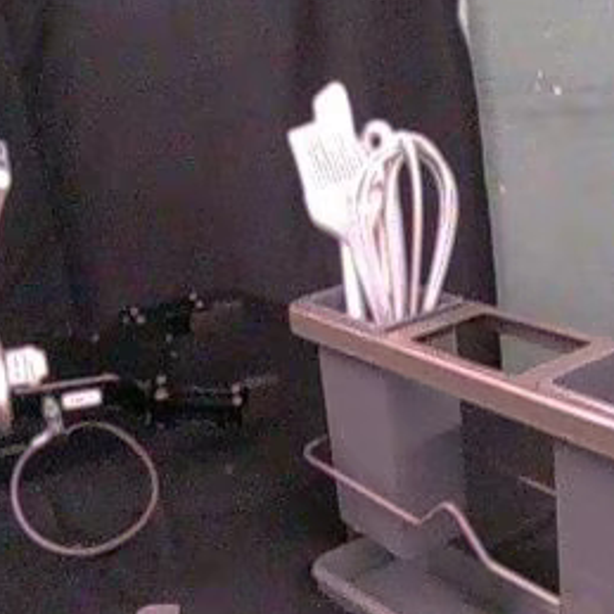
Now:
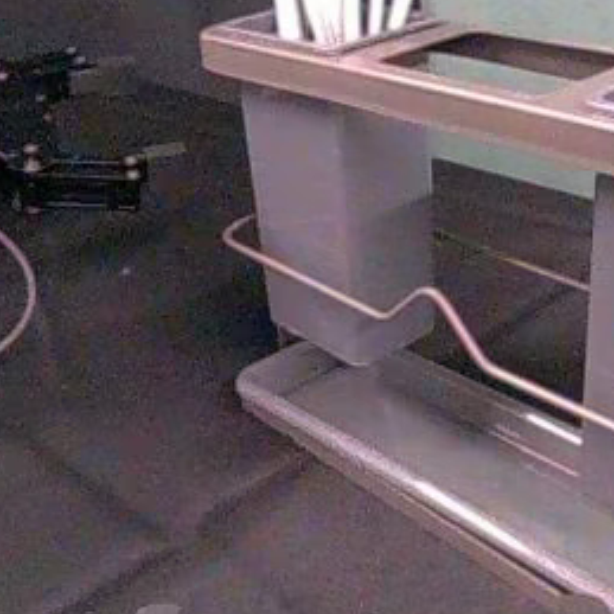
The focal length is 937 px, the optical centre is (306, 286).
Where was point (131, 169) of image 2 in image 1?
[236, 396]
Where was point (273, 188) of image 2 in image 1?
[341, 418]
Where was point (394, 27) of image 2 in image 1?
[427, 307]
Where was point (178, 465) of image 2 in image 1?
out of view
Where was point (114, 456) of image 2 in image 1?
out of view
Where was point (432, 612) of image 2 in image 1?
out of view
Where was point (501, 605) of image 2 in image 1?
out of view
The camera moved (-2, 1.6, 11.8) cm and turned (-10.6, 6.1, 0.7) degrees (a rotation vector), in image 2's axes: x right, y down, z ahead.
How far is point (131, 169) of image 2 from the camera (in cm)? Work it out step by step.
In image 1: (236, 396)
Lens distortion: small
Without the rotation = (236, 396) rotated by (10.6, -6.1, -0.7) degrees = (135, 224)
Shift in y = 224 - 169 = 55 px
Pixels from centre = 224 - 286 = -62 px
Depth = (focal length * move down - pixels from centre * move ahead) / shift = (937 * 1.6 - (-62) * 11.8) / 55 = (1499.2 - (-731.6)) / 55 = 2230.8 / 55 = 40.6 cm
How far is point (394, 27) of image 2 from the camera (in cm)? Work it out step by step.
In image 1: (427, 307)
Lens distortion: small
Without the rotation = (427, 307) rotated by (10.6, -6.1, -0.7) degrees = (326, 132)
Shift in y = 132 - 27 = 105 px
Pixels from centre = 132 - 286 = -154 px
Depth = (focal length * move down - pixels from centre * move ahead) / shift = (937 * 1.6 - (-154) * 11.8) / 105 = (1499.2 - (-1817.2)) / 105 = 3316.4 / 105 = 31.6 cm
